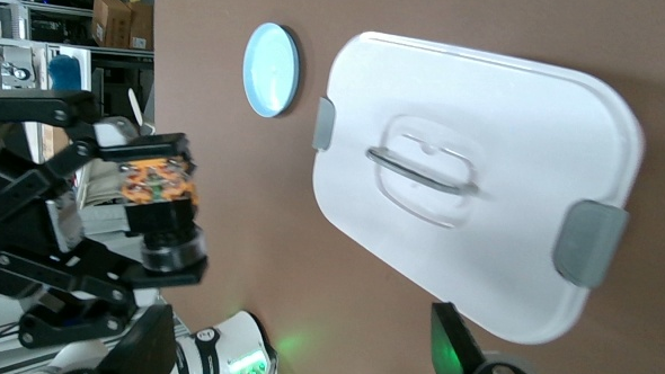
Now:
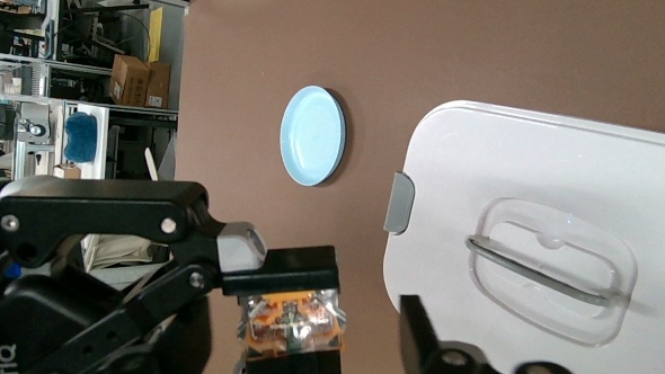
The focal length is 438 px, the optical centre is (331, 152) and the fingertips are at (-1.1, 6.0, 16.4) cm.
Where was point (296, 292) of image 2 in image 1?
[152, 159]
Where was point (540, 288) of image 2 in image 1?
[420, 187]
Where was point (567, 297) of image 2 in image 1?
[439, 192]
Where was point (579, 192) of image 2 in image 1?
[451, 106]
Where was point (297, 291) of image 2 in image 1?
[151, 158]
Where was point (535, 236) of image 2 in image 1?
[420, 145]
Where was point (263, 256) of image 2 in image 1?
[130, 137]
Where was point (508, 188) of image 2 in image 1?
[402, 106]
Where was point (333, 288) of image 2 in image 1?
[175, 156]
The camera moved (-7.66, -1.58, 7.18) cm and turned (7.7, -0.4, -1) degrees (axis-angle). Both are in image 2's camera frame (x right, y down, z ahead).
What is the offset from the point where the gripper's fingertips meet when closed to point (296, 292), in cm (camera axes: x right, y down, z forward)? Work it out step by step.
Match in image 1: (152, 159)
Lens distortion: small
With the camera's turn undone = (152, 159) rotated by (-7.7, 0.4, 1) degrees = (153, 215)
Parallax in x = 153 − 296 = -143 px
Pixels from centre = 153 − 331 = -178 px
Depth = (focal length × move right − pixels from centre × move ahead) ÷ parallax = (438 × (-7.66) − (-178) × 7.18) ÷ (-143) = (-3355.08 − (-1278.04)) ÷ (-143) = -2077.04 ÷ (-143) = 14.5 cm
Right of the camera = (x − centre x) × depth ÷ focal length = (296 − 331) × 14.5 ÷ 438 = -1.2 cm
Down from the camera = (y − centre y) × depth ÷ focal length = (292 − 152) × 14.5 ÷ 438 = 4.6 cm
From the fingertips = (right, down, depth) − fingertips = (-1.2, 4.6, 14.5) − (-1.1, 6.0, 16.4) = (-0.1, -1.4, -1.9) cm
If I closed now, would that point be between the fingertips? maybe
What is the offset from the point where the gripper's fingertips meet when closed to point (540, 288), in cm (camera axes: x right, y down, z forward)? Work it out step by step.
Match in image 1: (420, 187)
Lens distortion: small
With the camera's turn undone = (420, 187) rotated by (-7.7, 0.4, 1) degrees = (424, 249)
Parallax in x = 424 − 540 = -116 px
Pixels from centre = 424 − 331 = 93 px
Depth = (focal length × move right − pixels from centre × move ahead) ÷ parallax = (438 × (-7.66) − 93 × 7.18) ÷ (-116) = (-3355.08 − 667.74) ÷ (-116) = -4022.82 ÷ (-116) = 34.7 cm
Right of the camera ≈ 16.7 cm
Down from the camera ≈ 10.9 cm
From the fingertips = (right, down, depth) − fingertips = (16.7, 10.9, 34.7) − (-1.1, 6.0, 16.4) = (17.8, 4.9, 18.3) cm
If I closed now, would that point be between the fingertips? no
